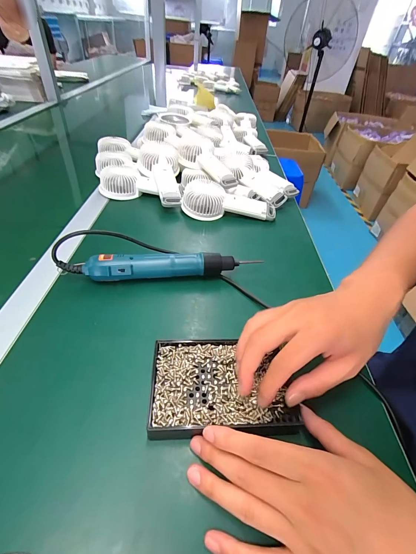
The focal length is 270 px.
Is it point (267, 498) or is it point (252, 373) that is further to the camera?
point (252, 373)

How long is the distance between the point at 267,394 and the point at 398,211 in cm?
198.2

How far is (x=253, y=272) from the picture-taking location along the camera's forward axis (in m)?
0.41

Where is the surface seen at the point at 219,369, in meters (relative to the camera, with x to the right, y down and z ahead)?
(0.012, 0.095, 0.275)

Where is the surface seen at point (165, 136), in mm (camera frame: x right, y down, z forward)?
(-103, -345, 656)

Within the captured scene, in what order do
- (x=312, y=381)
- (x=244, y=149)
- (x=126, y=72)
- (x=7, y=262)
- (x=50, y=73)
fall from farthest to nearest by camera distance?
(x=126, y=72)
(x=7, y=262)
(x=50, y=73)
(x=244, y=149)
(x=312, y=381)

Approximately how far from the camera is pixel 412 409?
0.28 meters

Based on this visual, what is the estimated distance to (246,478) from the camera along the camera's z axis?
198mm

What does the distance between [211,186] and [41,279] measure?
330 millimetres

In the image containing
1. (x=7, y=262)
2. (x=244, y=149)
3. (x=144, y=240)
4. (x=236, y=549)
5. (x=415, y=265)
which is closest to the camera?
(x=236, y=549)

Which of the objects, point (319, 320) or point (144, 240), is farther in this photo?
point (144, 240)

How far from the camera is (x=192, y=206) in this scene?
502mm

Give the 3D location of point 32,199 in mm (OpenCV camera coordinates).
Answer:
(-785, -346, 1196)

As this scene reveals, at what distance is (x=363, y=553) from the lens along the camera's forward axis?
16.0cm

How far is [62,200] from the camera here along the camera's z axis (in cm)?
128.1

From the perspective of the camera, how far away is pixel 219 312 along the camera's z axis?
1.207ft

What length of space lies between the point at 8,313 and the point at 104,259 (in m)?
0.13

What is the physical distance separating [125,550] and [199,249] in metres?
0.36

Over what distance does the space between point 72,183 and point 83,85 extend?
0.51 m

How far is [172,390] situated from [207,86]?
1673 mm

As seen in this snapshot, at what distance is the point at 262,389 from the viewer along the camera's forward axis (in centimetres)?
23.2

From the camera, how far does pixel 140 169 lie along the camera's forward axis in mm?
554

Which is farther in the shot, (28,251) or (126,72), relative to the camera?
(126,72)
